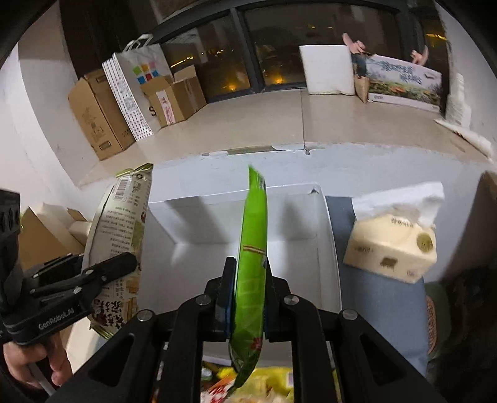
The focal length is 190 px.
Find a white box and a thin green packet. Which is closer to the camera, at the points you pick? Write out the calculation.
White box: pixel (190, 234), depth: about 34.5 cm
Thin green packet: pixel (245, 342), depth: about 6.6 cm
Compare the depths: 6.6 < 34.5
Answer: thin green packet
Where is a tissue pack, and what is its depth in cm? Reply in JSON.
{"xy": [387, 245], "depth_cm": 18.7}
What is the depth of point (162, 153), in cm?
44.5
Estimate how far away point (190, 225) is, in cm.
32.5
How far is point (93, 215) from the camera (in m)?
0.753
